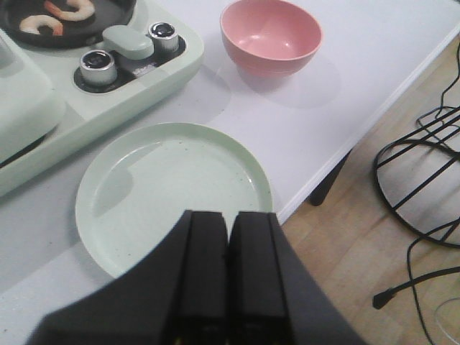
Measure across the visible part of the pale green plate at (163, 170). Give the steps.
Physical span: about 18.3 cm
Edges: (77, 222), (250, 154)
Span in pixels = sqrt((250 - 77)^2 + (222 - 154)^2) = 186 px
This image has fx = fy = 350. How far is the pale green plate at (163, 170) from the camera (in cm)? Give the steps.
Distance from the camera = focal length * physical span / span in pixels = 350 * 18.3 / 186 = 34.4 cm
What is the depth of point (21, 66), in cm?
29.5
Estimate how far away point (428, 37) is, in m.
0.597
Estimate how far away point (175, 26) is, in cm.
43.4
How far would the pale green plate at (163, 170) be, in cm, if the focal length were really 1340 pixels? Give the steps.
Distance from the camera = focal length * physical span / span in pixels = 1340 * 18.3 / 186 = 131.8 cm
